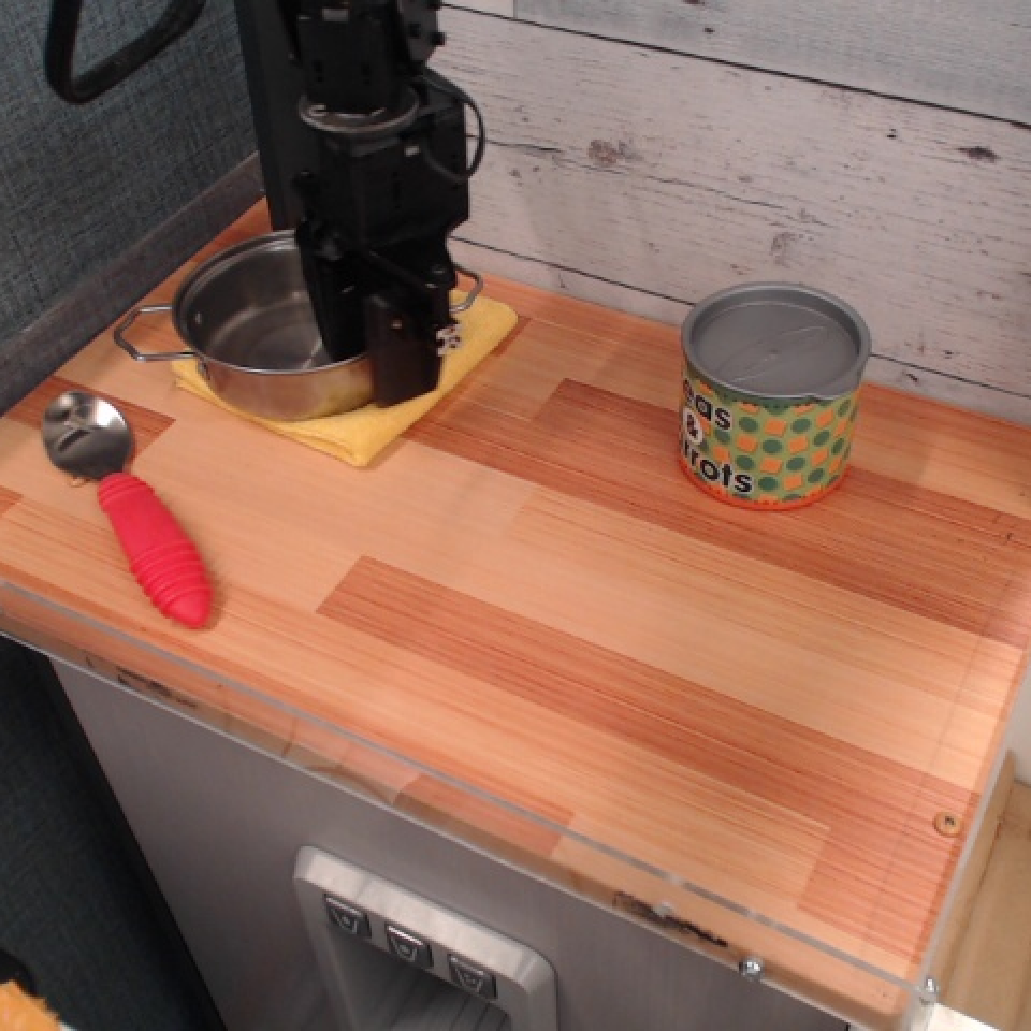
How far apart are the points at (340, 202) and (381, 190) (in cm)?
1.7
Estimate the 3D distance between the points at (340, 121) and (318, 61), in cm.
2.0
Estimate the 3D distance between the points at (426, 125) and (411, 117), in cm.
1.0
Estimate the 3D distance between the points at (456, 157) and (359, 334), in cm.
9.0
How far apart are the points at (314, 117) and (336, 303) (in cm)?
9.0
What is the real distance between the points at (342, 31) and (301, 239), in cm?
9.4
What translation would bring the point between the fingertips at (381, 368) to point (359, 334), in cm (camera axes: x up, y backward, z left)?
1.5, -0.9, 1.0
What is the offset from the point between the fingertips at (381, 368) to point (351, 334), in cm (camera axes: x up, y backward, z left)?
1.4, -0.6, 1.3
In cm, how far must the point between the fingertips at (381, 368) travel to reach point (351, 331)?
2.1
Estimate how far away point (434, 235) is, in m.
0.462
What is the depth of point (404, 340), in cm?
46.7
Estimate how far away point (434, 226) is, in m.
0.467
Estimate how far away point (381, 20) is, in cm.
41.4
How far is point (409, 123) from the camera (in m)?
0.443
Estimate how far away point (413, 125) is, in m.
0.445
